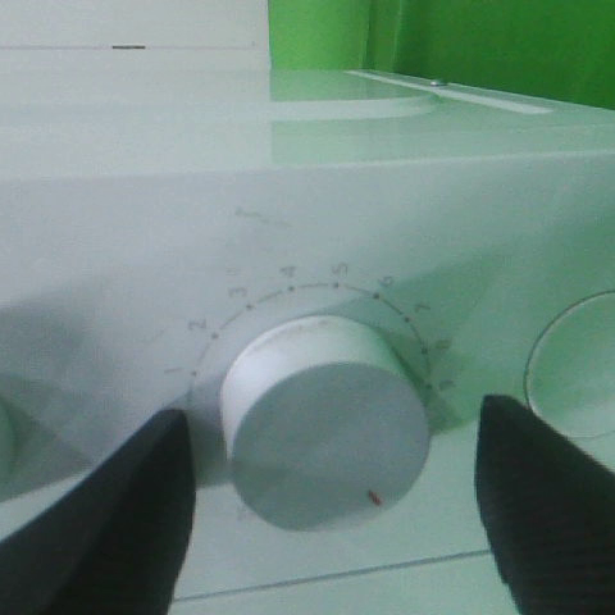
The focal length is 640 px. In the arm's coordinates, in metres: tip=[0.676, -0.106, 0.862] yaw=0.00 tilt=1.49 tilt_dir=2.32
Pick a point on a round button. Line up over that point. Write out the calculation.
Round button: pixel (604, 363)
Going straight down, the gripper lands at: (319, 450)
Error right in the image ≈ 0.002 m
Error up in the image ≈ 0.019 m
Image right, in the arm's axes = (cos(yaw), sin(yaw)) = (cos(0.00), sin(0.00)) = (1.000, 0.000)
Image up, in the arm's axes = (-sin(yaw), cos(yaw)) = (0.000, 1.000)
Move = error right · image right + error up · image up = 0.002 · (1.000, 0.000) + 0.019 · (0.000, 1.000) = (0.002, 0.019) m
Target = tip + move = (0.676, -0.106) + (0.002, 0.019) = (0.678, -0.087) m
Distance to move = √(0.002² + 0.019²) = 0.019 m
Lined up before the move (within 0.02 m)? 0.019 < 0.02, so yes
